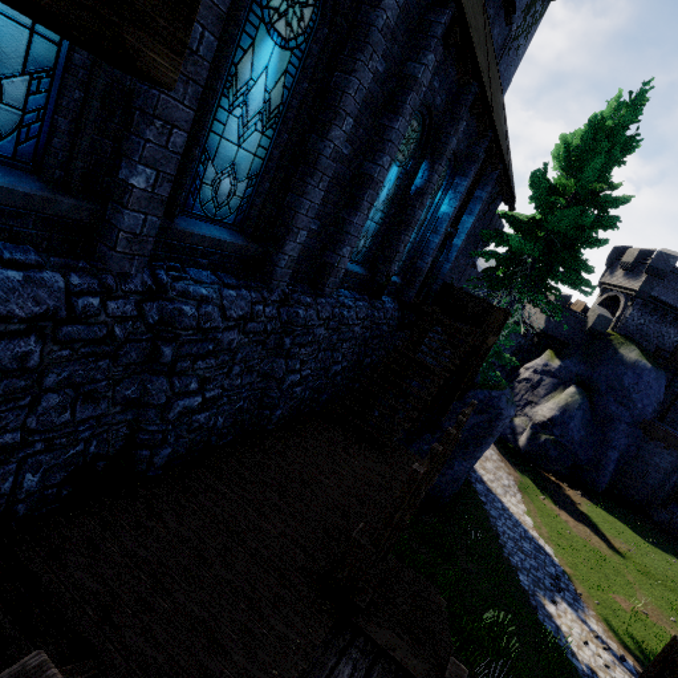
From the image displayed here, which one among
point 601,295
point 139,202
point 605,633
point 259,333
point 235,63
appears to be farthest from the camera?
point 601,295

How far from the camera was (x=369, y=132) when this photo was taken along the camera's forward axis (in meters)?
8.35

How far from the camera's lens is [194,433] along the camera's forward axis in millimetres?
6881

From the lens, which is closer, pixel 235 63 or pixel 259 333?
pixel 235 63

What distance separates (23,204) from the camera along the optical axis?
155 inches

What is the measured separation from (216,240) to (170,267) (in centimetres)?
77

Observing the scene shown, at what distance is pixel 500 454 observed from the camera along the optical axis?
27.4 meters

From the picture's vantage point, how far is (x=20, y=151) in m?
3.93

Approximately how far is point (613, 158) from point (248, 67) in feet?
53.6

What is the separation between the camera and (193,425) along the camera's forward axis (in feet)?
22.1

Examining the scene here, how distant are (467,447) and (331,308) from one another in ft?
37.7

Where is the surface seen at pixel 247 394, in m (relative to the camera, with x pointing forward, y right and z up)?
(8.01, -1.73, -1.05)

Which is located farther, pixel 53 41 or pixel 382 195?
pixel 382 195

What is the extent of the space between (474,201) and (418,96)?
876 centimetres

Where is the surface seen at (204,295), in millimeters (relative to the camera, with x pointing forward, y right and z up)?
(6081, -1922, 627)

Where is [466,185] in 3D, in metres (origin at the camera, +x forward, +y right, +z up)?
(13.57, 4.05, 4.91)

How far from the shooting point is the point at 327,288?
361 inches

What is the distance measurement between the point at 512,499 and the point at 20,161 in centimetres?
2505

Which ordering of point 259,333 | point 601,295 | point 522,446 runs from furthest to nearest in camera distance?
point 601,295 > point 522,446 > point 259,333

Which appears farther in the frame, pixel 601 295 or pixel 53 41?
pixel 601 295

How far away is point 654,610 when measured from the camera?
61.9ft

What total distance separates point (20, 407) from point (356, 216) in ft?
21.6

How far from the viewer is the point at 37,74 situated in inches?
148
